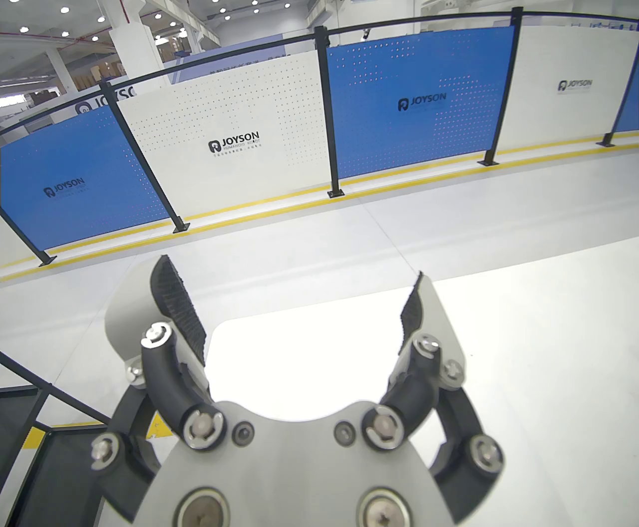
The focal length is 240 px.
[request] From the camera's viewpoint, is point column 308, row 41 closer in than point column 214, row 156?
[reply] yes
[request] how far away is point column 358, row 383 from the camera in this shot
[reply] about 35 centimetres
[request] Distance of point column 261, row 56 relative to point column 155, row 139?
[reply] about 95 centimetres
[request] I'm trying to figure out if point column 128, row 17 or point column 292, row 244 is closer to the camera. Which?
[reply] point column 292, row 244
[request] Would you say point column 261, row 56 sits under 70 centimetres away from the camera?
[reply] no
